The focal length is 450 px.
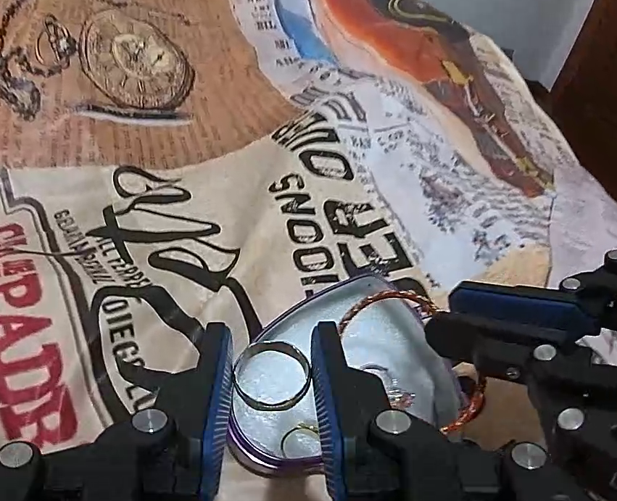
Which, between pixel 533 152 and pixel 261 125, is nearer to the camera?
pixel 261 125

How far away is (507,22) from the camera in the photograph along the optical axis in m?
1.61

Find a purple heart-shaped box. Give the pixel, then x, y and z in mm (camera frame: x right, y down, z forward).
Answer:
(374, 320), at (31, 33, 207)

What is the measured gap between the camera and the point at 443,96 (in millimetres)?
509

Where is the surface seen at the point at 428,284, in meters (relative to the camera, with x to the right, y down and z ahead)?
(0.070, 0.020, 0.252)

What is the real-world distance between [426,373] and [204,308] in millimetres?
109

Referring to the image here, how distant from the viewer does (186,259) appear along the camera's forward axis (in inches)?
9.52

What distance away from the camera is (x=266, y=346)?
0.18 metres

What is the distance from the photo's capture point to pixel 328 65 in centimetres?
50.1

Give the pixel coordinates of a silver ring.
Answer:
(270,375)

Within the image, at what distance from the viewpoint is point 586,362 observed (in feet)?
0.35

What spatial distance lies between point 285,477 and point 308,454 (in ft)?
0.11

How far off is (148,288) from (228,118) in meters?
0.26

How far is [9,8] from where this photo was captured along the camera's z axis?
0.30 m

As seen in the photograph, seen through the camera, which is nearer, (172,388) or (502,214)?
(172,388)

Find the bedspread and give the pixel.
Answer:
(127, 163)

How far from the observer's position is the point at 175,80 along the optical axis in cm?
41.9

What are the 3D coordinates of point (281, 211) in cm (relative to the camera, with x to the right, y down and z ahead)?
(-1.5, -2.2, 25.4)

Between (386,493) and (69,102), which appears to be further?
(69,102)

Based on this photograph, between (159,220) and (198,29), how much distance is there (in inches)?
12.59
